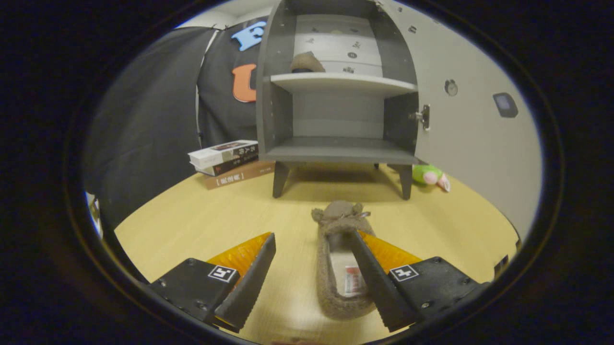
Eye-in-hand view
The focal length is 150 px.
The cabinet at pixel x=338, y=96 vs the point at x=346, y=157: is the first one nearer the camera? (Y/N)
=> N
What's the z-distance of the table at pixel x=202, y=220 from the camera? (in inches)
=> It's roughly 11 in from the lens.
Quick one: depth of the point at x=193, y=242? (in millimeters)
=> Roughly 206 mm from the viewpoint.
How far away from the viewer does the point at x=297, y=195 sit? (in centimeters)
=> 41 cm or so.
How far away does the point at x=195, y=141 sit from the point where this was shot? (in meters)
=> The camera is 0.73 m from the point at x=195, y=141.
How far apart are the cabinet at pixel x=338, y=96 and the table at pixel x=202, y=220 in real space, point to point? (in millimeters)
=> They're about 642 mm apart.
